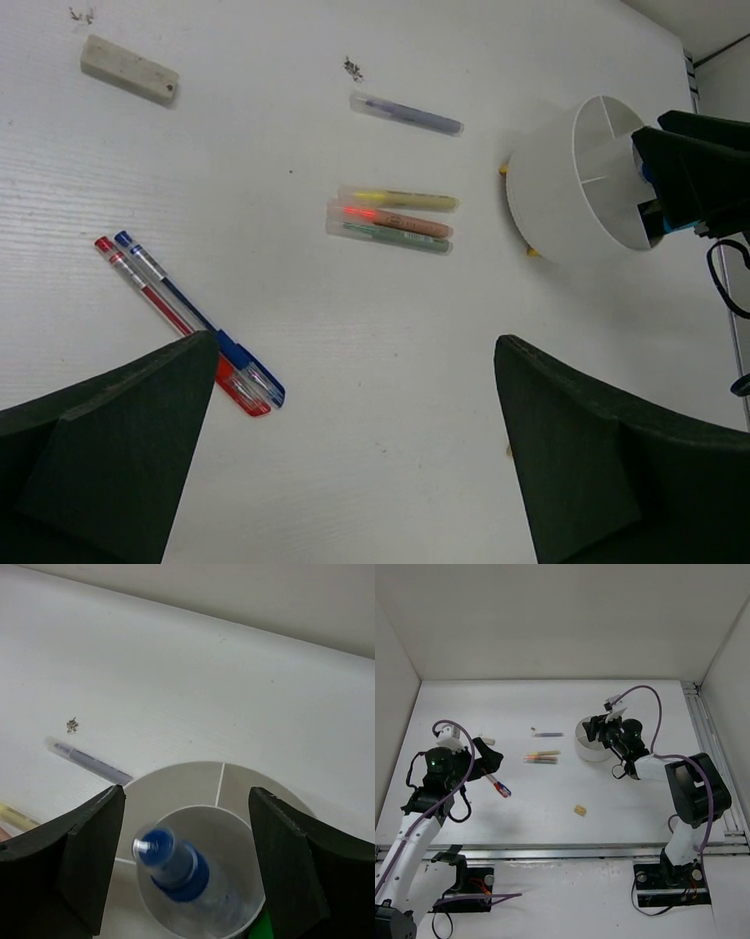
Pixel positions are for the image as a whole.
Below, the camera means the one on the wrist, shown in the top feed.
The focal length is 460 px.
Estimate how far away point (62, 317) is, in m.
0.258
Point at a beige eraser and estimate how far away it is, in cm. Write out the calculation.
Position in the image: (128, 68)
Opposite edges: (121, 88), (136, 54)
Apparent size = √((136 - 121)² + (88 - 54)²) = 37 px
True size ≈ 2.4 cm
Depth = focal length · true size / apparent size = 460 · 2.4 / 37 = 29.8 cm
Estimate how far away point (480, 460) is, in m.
0.390
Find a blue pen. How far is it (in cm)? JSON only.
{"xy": [233, 350], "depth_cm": 29.5}
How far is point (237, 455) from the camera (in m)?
0.292
